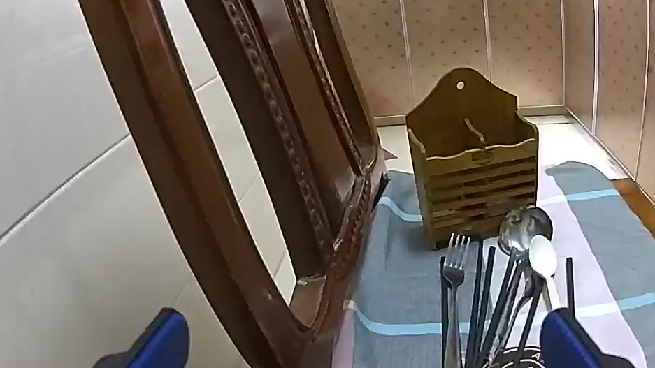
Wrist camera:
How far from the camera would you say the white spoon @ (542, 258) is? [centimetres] 42.2 cm.
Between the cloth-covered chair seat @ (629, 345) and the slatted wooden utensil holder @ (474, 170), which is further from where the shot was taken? The slatted wooden utensil holder.
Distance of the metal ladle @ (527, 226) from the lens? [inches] 18.2 in.
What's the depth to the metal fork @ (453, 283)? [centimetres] 44.3 cm.
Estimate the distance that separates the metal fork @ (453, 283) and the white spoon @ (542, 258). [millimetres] 99 mm.
